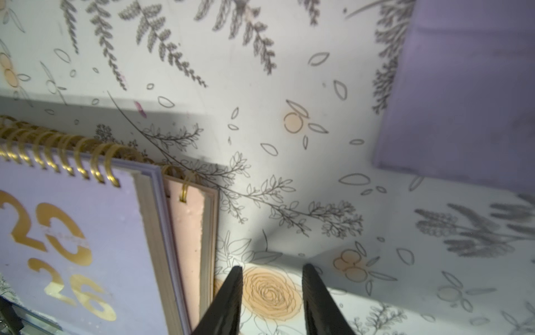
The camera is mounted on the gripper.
How far must you still advance to be level with the peach-pink calendar at 188,231 in m? Format: JSON Answer: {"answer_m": 0.006}
Do we move right or left to line up with the lilac calendar at 72,231? Format: JSON Answer: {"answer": "left"}
how much do we shift the wrist sideways to center the fingers on the peach-pink calendar at 188,231
Give it in m. Format: JSON Count left as positive. Answer: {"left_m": 0.040}
Forward distance along the gripper's axis, fingertips to the lilac calendar at 72,231 in m? Format: JSON Answer: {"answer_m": 0.010}
Should the gripper go up or down in the onboard camera view so it's aimed squarely at the lilac calendar at 72,231? Format: JSON Answer: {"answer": "up"}
The peach-pink calendar at 188,231: does the gripper go up or down in its camera picture to point straight at it? Format: JSON Answer: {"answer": "up"}
